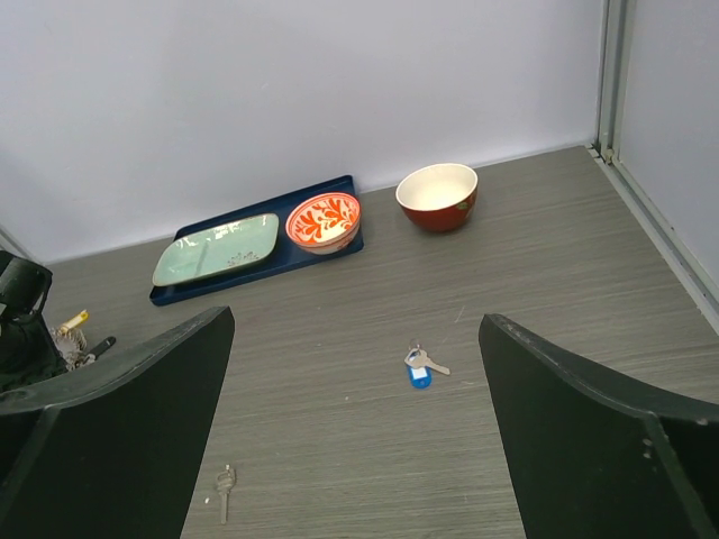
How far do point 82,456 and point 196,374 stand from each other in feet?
0.159

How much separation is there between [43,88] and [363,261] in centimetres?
60.2

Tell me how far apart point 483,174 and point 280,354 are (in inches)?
16.89

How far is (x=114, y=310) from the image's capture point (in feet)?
2.396

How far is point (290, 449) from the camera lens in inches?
17.89

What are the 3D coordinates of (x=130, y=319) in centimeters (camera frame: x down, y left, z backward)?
(8.1, 36.8, -69.8)

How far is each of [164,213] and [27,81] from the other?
0.296m

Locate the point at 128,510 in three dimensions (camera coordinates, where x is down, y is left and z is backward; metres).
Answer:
(0.048, 0.046, -0.086)

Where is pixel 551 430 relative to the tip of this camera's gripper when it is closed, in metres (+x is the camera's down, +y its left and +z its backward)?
(0.017, -0.044, 0.054)

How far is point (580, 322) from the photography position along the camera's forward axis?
1.528ft

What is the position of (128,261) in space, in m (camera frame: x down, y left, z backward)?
(-0.015, 0.447, -0.840)

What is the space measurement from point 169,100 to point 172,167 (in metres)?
0.127

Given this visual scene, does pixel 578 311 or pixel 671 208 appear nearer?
pixel 578 311

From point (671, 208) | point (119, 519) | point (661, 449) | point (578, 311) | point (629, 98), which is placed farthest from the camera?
point (629, 98)

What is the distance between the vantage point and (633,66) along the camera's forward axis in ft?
1.931

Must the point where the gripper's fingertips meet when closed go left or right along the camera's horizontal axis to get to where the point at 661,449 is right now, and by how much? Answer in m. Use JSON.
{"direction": "right", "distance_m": 0.045}

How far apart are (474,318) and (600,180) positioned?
0.300m

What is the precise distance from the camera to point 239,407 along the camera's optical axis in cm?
51.3

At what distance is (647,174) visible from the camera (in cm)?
59.0

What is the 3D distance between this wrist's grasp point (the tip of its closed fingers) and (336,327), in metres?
0.417

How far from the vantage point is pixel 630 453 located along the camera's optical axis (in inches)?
2.64

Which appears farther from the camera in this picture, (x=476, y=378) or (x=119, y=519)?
(x=476, y=378)

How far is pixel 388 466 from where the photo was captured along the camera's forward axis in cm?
41.3

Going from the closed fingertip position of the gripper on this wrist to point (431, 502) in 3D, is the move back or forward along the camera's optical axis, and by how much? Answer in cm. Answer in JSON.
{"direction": "forward", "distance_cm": 23.0}

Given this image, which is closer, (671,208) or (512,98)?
(671,208)

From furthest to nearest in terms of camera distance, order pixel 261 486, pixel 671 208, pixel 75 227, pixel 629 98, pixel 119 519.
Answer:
pixel 75 227, pixel 629 98, pixel 671 208, pixel 261 486, pixel 119 519

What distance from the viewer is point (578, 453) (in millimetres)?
83
